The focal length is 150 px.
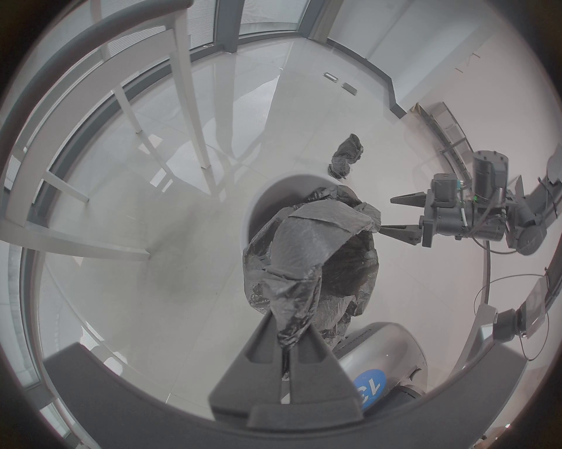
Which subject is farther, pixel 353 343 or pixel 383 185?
pixel 383 185

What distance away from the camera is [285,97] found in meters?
0.63

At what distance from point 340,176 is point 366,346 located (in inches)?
20.07

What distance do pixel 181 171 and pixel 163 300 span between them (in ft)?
1.29

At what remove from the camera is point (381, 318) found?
49.4cm

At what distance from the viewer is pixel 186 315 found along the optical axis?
338mm

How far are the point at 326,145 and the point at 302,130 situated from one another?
12.2cm

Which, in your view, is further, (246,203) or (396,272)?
(396,272)

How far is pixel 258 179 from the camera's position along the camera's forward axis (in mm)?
483

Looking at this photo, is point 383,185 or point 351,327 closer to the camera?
point 351,327

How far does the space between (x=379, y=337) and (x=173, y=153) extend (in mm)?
772

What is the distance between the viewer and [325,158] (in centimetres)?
58.4

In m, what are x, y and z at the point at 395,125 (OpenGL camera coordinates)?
(0.955, 0.830, -0.924)

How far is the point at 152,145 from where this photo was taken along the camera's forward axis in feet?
1.33

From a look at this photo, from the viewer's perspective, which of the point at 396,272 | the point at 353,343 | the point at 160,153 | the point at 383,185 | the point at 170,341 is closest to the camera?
the point at 353,343

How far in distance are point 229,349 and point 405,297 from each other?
2.511 feet

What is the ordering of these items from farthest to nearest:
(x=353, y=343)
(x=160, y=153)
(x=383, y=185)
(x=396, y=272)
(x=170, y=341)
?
(x=383, y=185)
(x=396, y=272)
(x=160, y=153)
(x=170, y=341)
(x=353, y=343)

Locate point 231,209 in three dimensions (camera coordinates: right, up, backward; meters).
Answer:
(-0.148, 0.048, -0.438)

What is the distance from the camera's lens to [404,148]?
0.85 meters

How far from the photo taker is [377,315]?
490mm

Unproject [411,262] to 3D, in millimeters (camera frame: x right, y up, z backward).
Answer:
(657, -189, -605)

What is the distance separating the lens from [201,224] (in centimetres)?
40.5

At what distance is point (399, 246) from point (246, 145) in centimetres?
79.6
